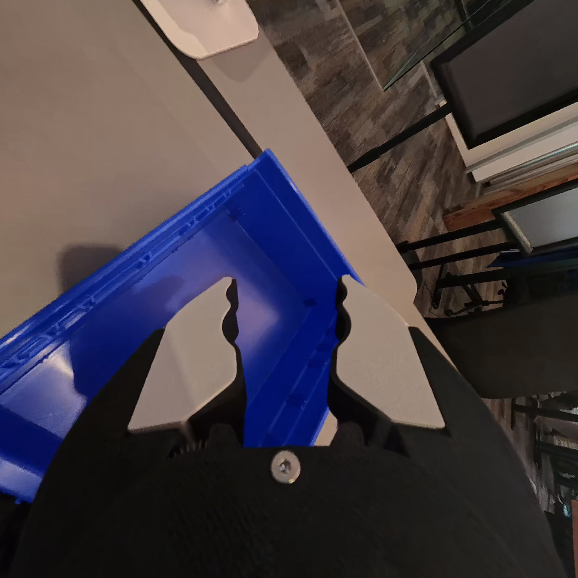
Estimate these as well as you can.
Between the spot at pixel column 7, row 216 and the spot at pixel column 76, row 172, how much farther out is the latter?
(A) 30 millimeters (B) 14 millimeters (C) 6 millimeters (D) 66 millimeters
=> (A) 30 millimeters
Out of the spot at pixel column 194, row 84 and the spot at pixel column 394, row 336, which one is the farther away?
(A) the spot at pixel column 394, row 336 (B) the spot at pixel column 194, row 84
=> (B) the spot at pixel column 194, row 84
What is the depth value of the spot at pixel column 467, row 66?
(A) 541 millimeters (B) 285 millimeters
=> (A) 541 millimeters
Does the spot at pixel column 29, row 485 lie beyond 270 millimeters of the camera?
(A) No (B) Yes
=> (A) No
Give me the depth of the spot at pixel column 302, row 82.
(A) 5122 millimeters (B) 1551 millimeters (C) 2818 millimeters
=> (B) 1551 millimeters
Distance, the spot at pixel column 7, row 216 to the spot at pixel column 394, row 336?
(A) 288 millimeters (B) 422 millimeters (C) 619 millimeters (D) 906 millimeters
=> (A) 288 millimeters
